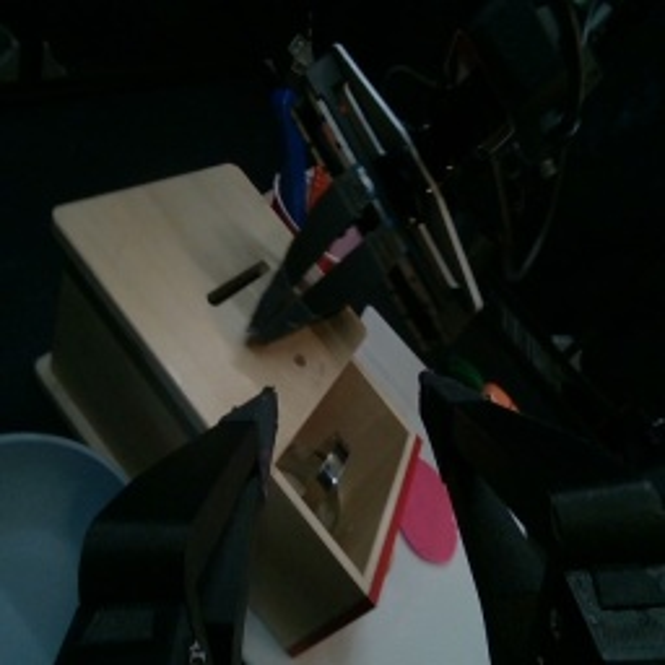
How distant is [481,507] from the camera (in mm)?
114

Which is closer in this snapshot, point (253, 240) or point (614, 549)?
point (614, 549)

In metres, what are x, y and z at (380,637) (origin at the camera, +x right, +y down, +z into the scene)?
(0.036, 0.180, 0.323)

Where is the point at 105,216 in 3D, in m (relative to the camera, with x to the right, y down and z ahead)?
(-0.142, -0.056, 0.248)

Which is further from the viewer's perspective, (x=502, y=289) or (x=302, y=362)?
(x=502, y=289)

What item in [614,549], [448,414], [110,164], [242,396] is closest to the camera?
[614,549]

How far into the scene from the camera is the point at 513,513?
0.286 ft

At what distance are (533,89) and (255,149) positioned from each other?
1.614 feet

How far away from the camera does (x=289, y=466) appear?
0.32 m

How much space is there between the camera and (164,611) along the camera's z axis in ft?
0.23

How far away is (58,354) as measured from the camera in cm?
27.5

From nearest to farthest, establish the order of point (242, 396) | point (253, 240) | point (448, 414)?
point (448, 414)
point (242, 396)
point (253, 240)

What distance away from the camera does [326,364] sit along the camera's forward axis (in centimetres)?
28.5

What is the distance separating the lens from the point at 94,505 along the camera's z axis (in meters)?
0.24

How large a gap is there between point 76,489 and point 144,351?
0.262 ft

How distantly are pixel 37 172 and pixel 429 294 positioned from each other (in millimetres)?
375

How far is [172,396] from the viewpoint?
8.90 inches

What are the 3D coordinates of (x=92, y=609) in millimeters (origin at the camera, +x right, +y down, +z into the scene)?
(-42, 35, 70)

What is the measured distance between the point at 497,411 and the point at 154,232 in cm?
23.3

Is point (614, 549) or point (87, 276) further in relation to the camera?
point (87, 276)

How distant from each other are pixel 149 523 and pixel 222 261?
0.23 meters

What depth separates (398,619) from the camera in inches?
13.34

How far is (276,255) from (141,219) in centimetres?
9.8
